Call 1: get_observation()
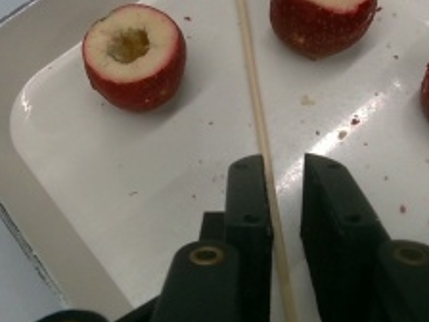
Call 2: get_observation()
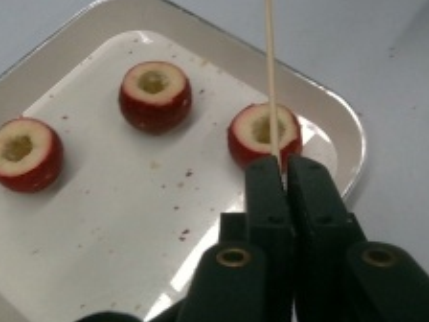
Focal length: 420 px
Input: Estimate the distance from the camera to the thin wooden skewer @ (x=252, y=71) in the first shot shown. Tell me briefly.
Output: Estimated at 131 mm.
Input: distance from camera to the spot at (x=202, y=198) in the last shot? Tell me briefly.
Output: It's roughly 172 mm from the lens.
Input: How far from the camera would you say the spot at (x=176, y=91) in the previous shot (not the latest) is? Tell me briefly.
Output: Its depth is about 131 mm.
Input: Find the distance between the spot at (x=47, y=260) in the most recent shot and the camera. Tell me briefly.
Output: Its depth is about 165 mm.
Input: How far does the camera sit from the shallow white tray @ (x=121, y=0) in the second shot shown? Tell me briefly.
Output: Its depth is about 208 mm.
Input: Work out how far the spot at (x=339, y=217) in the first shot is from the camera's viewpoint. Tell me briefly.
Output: The depth is 74 mm.
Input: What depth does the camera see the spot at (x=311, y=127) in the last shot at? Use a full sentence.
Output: The spot at (x=311, y=127) in the last shot sits about 186 mm away.
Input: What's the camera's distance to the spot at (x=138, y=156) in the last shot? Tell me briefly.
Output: Around 183 mm.
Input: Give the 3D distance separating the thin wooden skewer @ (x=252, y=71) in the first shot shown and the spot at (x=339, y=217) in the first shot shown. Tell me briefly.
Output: Roughly 70 mm in a straight line.
